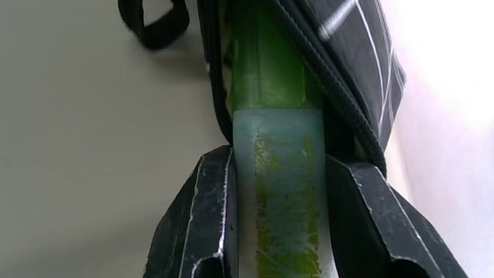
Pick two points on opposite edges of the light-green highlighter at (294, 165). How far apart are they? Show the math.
Actual span ≈ 2.2 cm
Edge pixels: (238, 168), (325, 164)
Span in pixels = √((325 − 238)² + (168 − 164)²) = 87 px
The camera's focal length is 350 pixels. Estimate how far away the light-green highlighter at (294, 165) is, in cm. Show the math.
Distance from the camera = focal length × actual span ÷ span in pixels = 350 × 2.2 ÷ 87 = 8.9 cm
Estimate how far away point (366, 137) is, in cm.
8.4
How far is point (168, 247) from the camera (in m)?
0.06
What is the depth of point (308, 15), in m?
0.08
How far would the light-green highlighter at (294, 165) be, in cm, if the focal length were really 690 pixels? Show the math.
Distance from the camera = focal length × actual span ÷ span in pixels = 690 × 2.2 ÷ 87 = 17.4 cm
